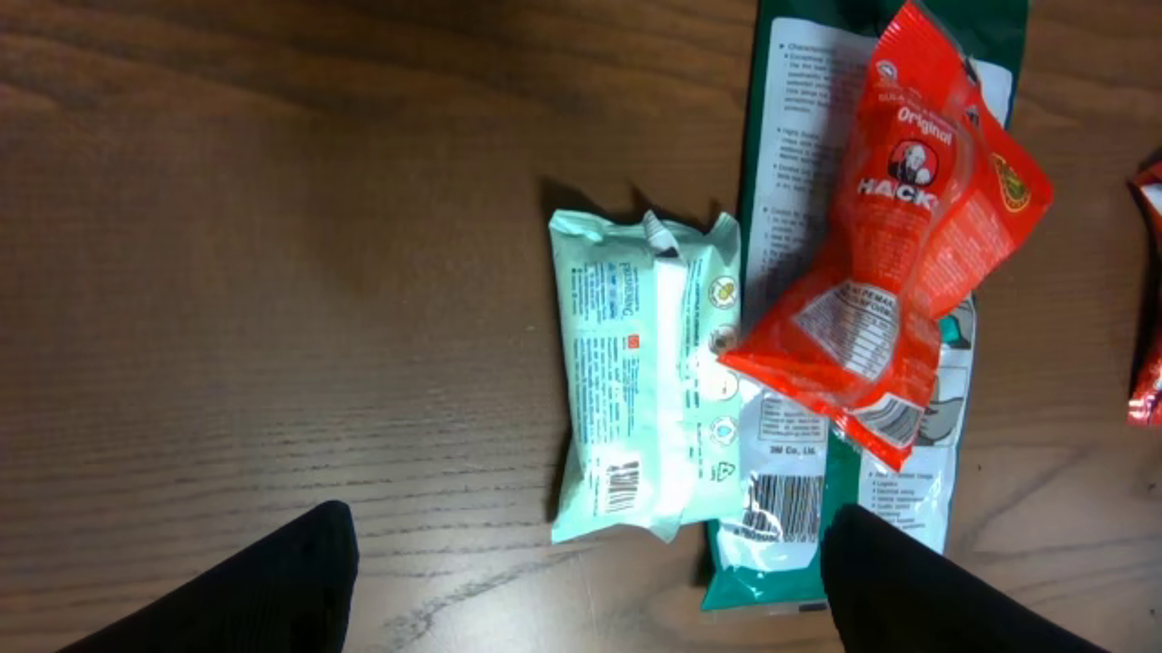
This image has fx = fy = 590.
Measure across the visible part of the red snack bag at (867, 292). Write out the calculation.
True span ≈ 14.6 cm
Edge pixels: (805, 405), (979, 95)
Span in the image = sqrt((979 - 805)^2 + (405 - 95)^2) = 355 px
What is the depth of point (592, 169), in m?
0.238
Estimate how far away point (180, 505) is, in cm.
20.9
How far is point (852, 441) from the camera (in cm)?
25.3
